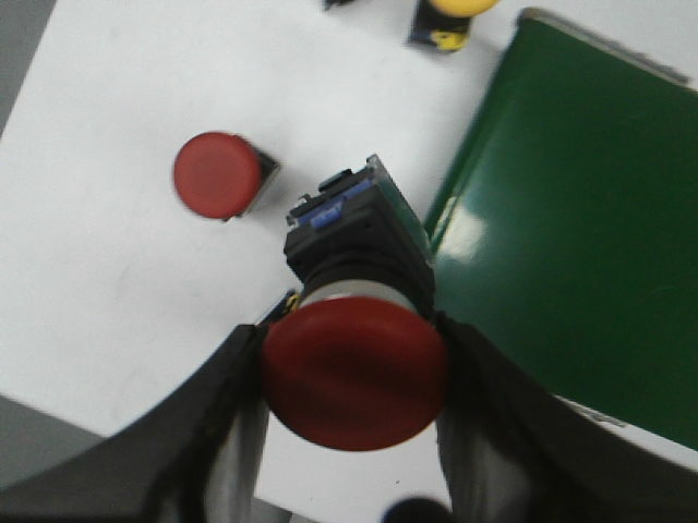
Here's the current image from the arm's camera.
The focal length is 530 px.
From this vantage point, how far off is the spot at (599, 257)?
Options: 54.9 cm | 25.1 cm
25.1 cm
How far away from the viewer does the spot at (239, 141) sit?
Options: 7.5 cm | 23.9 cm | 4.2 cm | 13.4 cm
23.9 cm
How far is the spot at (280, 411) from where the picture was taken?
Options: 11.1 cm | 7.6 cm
11.1 cm
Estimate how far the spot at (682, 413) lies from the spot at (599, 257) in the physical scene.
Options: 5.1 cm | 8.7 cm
8.7 cm
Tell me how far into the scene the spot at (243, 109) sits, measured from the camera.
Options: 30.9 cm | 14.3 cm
30.9 cm
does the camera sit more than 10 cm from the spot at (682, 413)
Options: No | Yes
Yes
